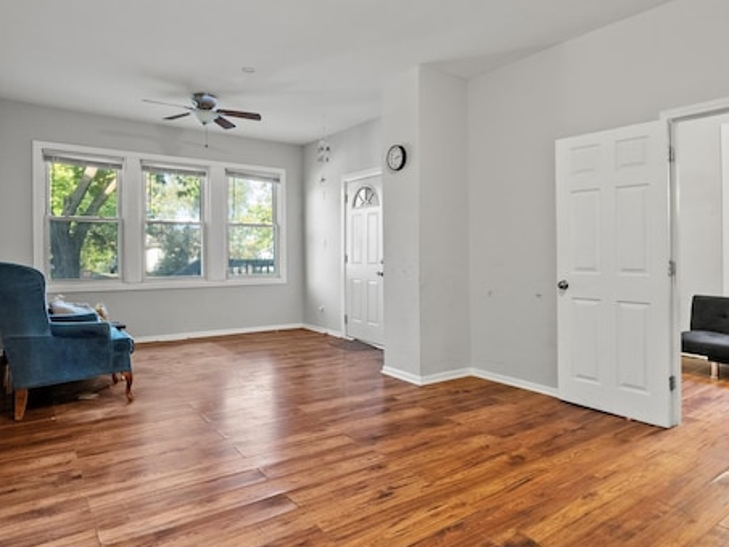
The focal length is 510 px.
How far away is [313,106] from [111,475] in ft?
13.9

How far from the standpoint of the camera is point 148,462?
2.98 meters

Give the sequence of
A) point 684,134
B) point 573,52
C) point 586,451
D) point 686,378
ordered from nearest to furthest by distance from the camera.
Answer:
point 586,451 → point 573,52 → point 686,378 → point 684,134

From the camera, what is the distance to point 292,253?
7.84 meters

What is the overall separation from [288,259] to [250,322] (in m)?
1.07

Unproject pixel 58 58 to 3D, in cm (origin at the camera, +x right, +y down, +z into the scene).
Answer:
(-260, -185, 451)

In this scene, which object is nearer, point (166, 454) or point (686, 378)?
point (166, 454)

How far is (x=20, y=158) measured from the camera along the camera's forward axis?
19.5 ft

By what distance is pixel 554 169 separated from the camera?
3.97m

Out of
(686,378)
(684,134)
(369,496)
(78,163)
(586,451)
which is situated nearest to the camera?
(369,496)

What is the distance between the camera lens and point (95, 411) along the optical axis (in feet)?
13.0

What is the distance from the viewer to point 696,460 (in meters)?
2.76

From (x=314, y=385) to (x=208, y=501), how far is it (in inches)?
81.5

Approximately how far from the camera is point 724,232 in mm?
5158

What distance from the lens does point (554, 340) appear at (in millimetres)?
4047

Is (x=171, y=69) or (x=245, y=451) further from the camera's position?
(x=171, y=69)

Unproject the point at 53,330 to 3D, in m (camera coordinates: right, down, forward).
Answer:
(-2.26, 0.41, 3.95)

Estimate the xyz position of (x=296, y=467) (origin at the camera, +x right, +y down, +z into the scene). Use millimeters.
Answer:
(-355, 1041, 2843)

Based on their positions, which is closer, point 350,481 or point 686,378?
point 350,481

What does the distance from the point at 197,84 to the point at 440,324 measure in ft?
10.9

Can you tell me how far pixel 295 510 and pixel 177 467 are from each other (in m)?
0.88

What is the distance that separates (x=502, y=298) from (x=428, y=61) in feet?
7.08

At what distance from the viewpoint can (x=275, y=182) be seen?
302 inches
